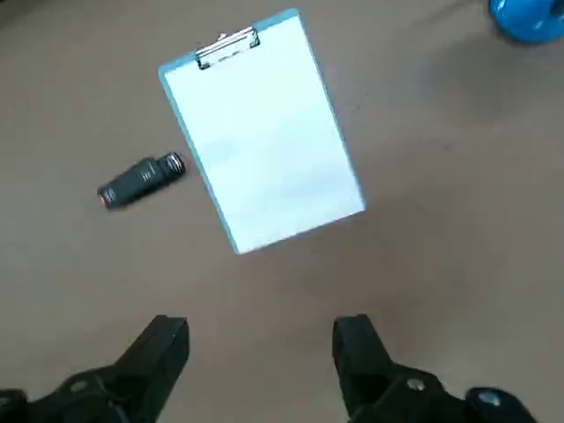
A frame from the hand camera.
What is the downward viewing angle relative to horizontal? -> 78 deg
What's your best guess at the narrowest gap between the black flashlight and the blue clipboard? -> 15 mm
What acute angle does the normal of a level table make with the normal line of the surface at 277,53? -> 1 deg
